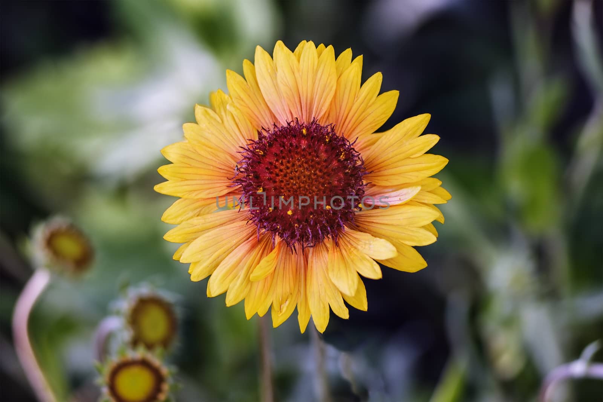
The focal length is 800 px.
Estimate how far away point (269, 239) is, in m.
0.189
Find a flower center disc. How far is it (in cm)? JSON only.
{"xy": [301, 182], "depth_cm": 19.0}
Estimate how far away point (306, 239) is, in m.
0.187
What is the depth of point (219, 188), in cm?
18.4
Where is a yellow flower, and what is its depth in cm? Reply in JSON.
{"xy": [300, 185], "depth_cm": 19.0}
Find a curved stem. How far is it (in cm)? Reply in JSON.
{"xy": [105, 335], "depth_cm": 21.7}
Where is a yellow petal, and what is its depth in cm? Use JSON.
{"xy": [322, 289], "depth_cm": 17.4}
